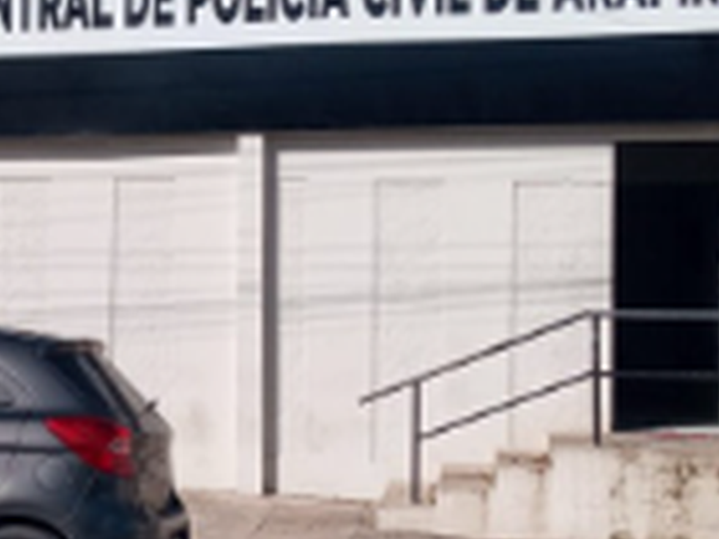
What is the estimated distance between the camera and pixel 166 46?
43.7ft

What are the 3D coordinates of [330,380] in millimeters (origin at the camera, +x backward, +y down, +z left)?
(-13264, 844, 225)

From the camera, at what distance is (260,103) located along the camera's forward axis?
13.2 metres

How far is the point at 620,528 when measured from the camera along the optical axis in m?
11.7

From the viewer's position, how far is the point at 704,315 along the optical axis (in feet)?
37.8

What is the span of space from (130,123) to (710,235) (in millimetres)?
4675

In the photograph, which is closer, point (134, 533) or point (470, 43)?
point (134, 533)

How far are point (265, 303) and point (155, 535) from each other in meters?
5.13

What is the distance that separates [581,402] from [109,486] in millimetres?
5720

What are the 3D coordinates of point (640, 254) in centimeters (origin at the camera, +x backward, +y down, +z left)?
(-1405, -12, -222)

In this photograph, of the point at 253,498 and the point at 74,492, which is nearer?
the point at 74,492

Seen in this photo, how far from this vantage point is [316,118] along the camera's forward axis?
43.1 ft

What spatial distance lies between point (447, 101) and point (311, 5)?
1265 millimetres

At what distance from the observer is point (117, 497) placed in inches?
315

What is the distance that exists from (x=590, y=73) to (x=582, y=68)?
67 mm

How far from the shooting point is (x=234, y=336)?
13.3 m

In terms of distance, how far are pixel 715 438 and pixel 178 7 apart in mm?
5095

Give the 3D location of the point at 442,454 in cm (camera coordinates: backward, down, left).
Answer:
(-1312, 138, -61)

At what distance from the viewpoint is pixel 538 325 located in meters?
13.1

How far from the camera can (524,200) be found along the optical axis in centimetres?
1311
